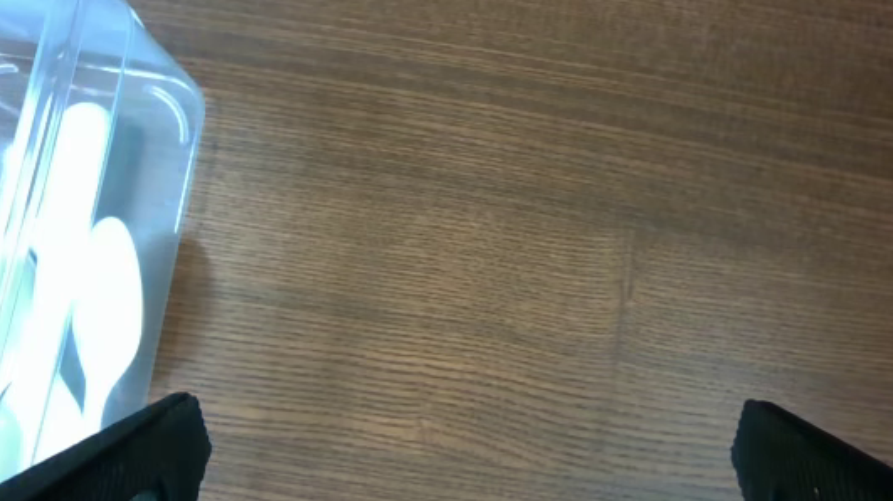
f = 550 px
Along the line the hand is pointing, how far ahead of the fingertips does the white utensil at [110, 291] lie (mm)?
Close to 97 mm.

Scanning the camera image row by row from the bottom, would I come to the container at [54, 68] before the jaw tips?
No.

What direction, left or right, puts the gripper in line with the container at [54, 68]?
Left!

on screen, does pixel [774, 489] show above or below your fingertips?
In the picture, pixel [774, 489] is below the fingertips.

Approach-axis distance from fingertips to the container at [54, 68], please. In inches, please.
Looks like 2.4 in.

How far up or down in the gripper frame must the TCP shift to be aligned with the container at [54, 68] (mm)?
The up/down offset of the container at [54, 68] from the tool axis, in the gripper frame, is 51 mm up.

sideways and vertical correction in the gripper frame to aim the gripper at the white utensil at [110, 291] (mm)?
Go 132 mm to the left and 34 mm down.

